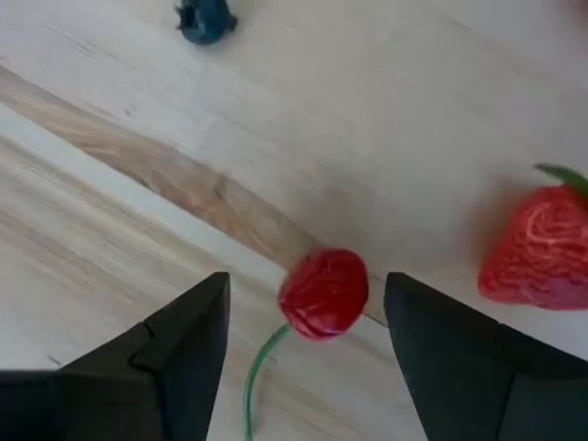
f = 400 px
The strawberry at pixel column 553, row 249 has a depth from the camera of 9.4 cm.
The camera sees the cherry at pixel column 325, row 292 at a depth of 10.4 cm.
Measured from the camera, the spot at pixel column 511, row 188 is 12.0 cm away.
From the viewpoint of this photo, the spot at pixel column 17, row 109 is 13.1 cm away.
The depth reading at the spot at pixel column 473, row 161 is 12.1 cm.
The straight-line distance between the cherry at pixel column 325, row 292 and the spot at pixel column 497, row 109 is 7.5 cm.
